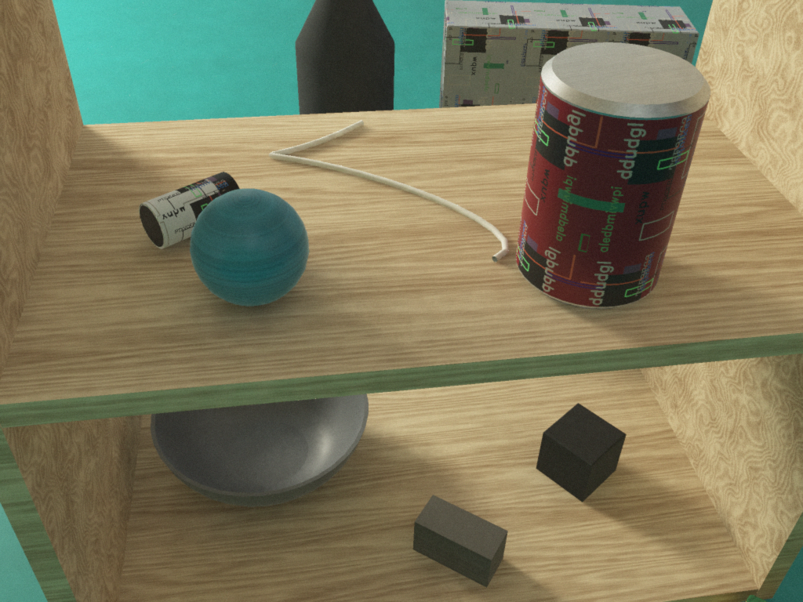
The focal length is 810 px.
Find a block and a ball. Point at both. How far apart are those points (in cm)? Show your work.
Block: at (459, 540), depth ≈ 53.7 cm
Ball: at (249, 247), depth ≈ 36.0 cm
Offset in the image plane ≈ 21.2 cm
Depth offset = 53.7 - 36.0 = 17.7 cm
Straight-line distance = sqrt(offset in the image plane^2 + depth offset^2) = sqrt(21.2^2 + 17.7^2) = 27.6 cm
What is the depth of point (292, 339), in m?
0.379
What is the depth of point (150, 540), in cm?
57.0
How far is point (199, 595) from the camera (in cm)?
53.8
